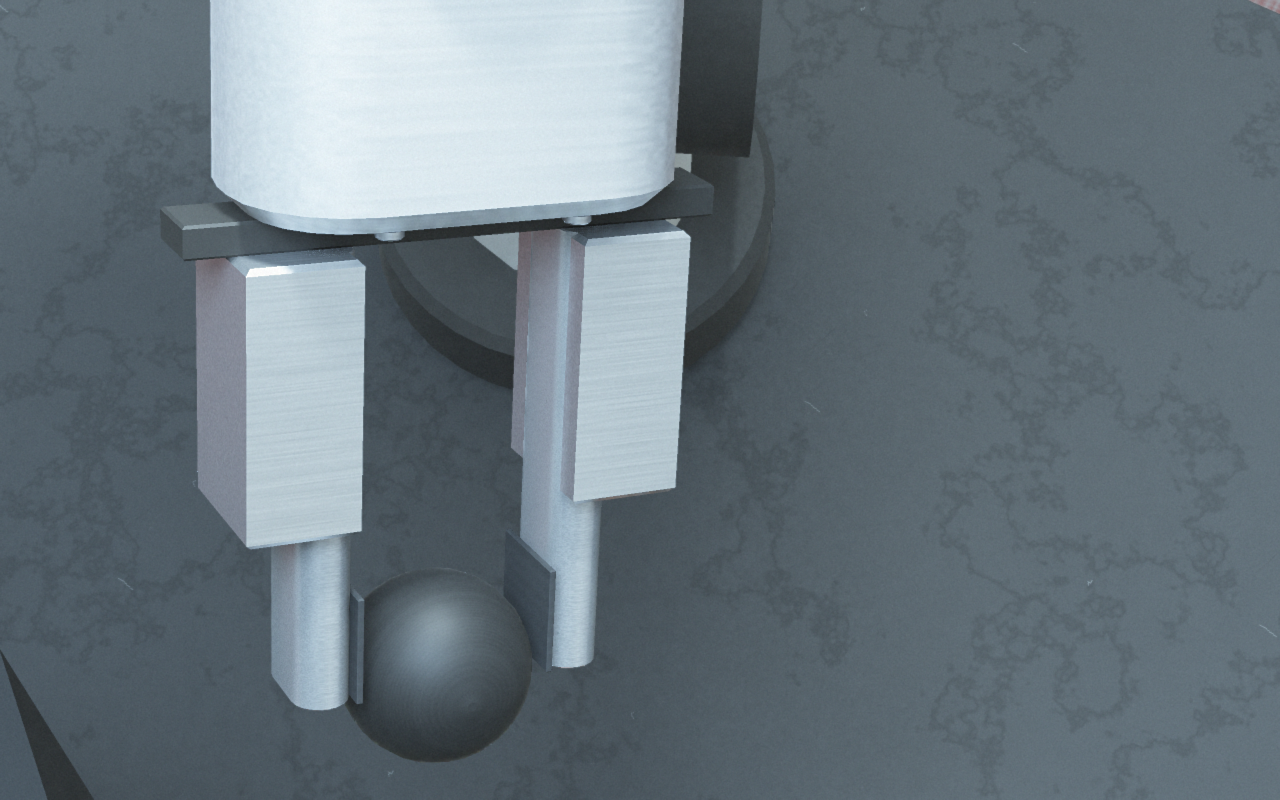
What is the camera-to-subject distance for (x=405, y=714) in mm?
446

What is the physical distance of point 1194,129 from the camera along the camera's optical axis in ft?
3.077

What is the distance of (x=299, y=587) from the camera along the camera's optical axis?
435mm

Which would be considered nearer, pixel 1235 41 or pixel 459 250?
pixel 459 250

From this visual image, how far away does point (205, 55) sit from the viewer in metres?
0.947

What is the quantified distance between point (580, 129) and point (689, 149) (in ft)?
1.170

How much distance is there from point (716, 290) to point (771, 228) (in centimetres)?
5.0

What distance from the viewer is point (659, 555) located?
2.819 feet

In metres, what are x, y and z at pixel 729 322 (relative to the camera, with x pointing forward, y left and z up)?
(0.887, -0.032, 0.028)

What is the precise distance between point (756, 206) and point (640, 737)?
19.2 cm

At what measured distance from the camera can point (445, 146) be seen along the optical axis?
40.3cm

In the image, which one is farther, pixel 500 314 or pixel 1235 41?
pixel 1235 41

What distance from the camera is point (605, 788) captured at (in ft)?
2.698

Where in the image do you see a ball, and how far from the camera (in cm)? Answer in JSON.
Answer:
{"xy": [440, 665], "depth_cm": 44.4}

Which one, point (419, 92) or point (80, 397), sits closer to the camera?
point (419, 92)

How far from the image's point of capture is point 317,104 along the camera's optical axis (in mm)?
394

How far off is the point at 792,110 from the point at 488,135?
21.41 inches

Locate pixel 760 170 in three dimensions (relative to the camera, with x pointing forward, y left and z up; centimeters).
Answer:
(88.7, -4.3, 8.2)
